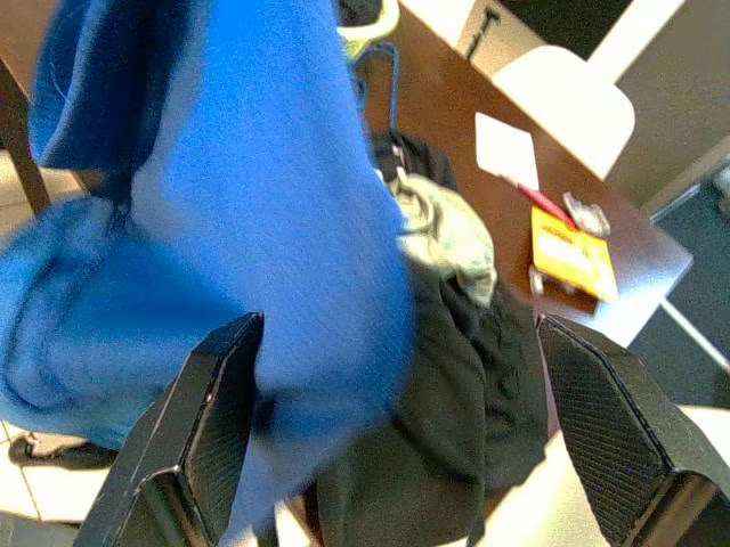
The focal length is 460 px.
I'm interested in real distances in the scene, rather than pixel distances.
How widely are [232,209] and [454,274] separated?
315 millimetres

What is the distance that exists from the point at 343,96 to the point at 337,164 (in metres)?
0.014

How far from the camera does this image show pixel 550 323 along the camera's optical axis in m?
0.106

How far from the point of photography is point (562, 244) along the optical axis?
0.562m

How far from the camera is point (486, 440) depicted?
1.217 ft

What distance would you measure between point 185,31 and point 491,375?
0.357 metres

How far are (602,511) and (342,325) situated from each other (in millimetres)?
59

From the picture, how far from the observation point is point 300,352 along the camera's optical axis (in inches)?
3.35

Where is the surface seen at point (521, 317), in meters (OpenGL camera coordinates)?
(0.161, -0.051, -0.473)

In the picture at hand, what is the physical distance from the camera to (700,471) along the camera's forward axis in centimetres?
6.5

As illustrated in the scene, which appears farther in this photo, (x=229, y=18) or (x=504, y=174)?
(x=504, y=174)

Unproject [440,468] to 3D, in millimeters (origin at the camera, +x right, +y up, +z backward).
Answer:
(55, -146, -332)

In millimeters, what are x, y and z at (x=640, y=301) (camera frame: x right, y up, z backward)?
(346, -43, -575)

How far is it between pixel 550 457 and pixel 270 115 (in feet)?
1.322

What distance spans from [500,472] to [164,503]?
1.142 ft

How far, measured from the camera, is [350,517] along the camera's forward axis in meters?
0.310

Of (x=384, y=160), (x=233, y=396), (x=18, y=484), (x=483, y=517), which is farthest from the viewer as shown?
(x=18, y=484)

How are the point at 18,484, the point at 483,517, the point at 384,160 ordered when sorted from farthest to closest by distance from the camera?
the point at 18,484 > the point at 384,160 > the point at 483,517

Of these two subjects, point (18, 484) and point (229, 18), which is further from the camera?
point (18, 484)

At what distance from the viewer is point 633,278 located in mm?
601

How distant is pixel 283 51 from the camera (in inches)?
3.53

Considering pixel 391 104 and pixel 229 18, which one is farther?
pixel 391 104

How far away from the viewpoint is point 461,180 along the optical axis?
0.606m
